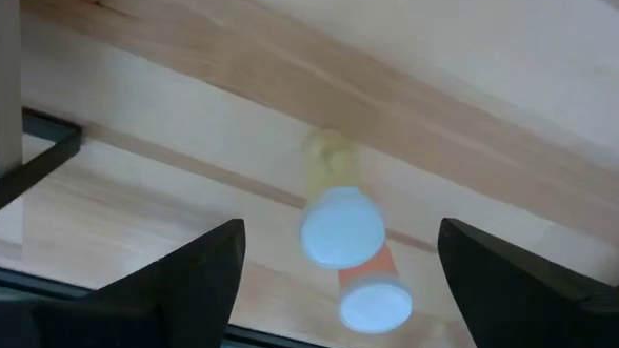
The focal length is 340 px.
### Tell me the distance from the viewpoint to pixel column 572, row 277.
6.6 centimetres

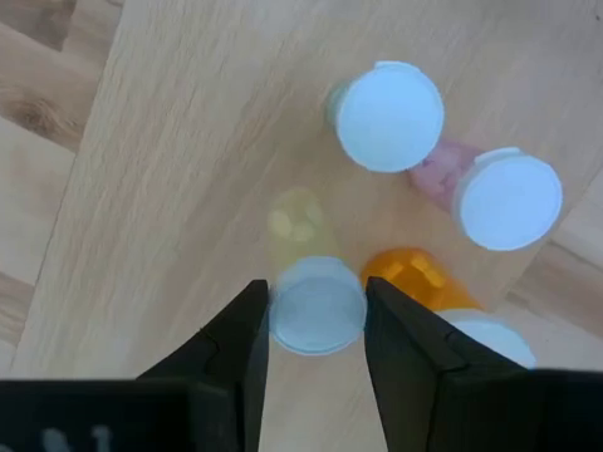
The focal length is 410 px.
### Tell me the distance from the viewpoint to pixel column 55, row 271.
17.6 centimetres

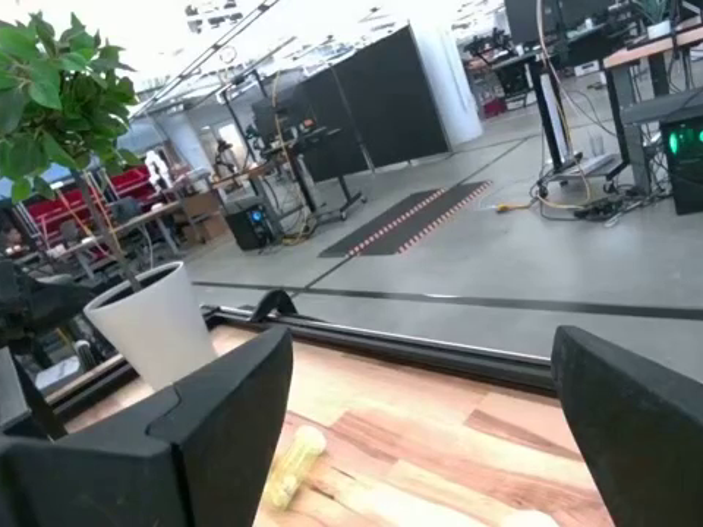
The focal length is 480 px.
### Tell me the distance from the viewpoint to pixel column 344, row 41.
561.6 centimetres

